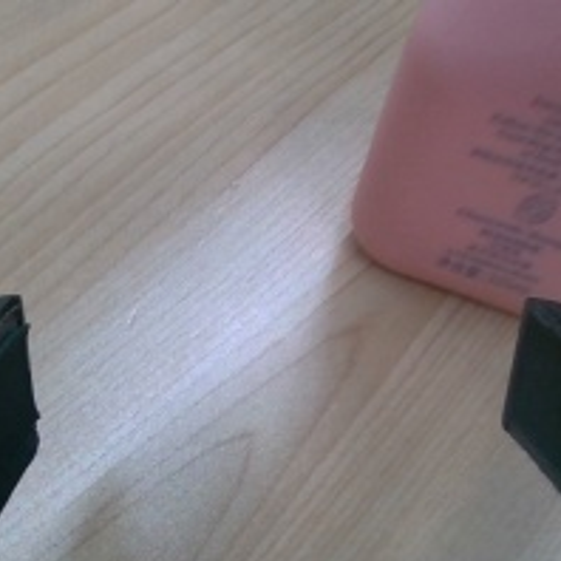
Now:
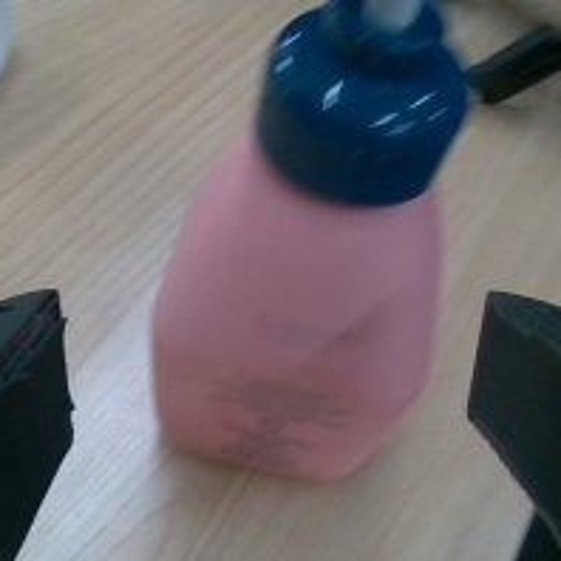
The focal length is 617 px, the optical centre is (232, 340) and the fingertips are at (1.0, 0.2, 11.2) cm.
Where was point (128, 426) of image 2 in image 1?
[308, 236]
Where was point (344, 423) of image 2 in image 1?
out of view
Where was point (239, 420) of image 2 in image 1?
[490, 202]
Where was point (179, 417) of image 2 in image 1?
[404, 198]
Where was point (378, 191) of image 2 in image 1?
out of view
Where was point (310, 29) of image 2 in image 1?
out of view
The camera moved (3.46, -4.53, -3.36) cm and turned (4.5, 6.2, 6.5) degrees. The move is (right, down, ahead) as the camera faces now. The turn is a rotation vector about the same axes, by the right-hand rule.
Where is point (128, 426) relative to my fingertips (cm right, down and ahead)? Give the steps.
In image 1: (308, 236)
Lens distortion: small
Corrected for the turn = (308, 236) rotated by (-4.5, -6.2, -6.5) degrees = (231, 282)
Parallax in y = 282 - 426 = -144 px
Pixels from centre = 282 - 340 = -58 px
Depth = (focal length * move down - pixels from centre * move ahead) / parallax = (617 * (-4.53) - (-58) * (-3.36)) / (-144) = (-2795.01 - 194.88) / (-144) = -2989.89 / (-144) = 20.8 cm
Right of the camera = (x - centre x) * depth / focal length = (128 - 232) * 20.8 / 617 = -3.5 cm
Down from the camera = (y - centre y) * depth / focal length = (426 - 340) * 20.8 / 617 = 2.9 cm
From the fingertips = (right, down, depth) - fingertips = (-3.5, 2.9, 20.8) - (1.0, 0.2, 11.2) = (-4.5, 2.7, 9.6) cm
Would the fingertips close on that exact spot? no
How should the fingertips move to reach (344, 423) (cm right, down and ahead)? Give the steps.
In image 1: out of view, so can't triangulate
Estimated depth ≈ 15.5 cm
Right of the camera = (x - centre x) * depth / focal length = (344 - 232) * 15.5 / 617 = 2.8 cm
Down from the camera = (y - centre y) * depth / focal length = (423 - 340) * 15.5 / 617 = 2.1 cm
From the fingertips = (right, down, depth) - fingertips = (2.8, 2.1, 15.5) - (1.0, 0.2, 11.2) = (1.8, 1.9, 4.3) cm
Would the fingertips close on that exact spot? no
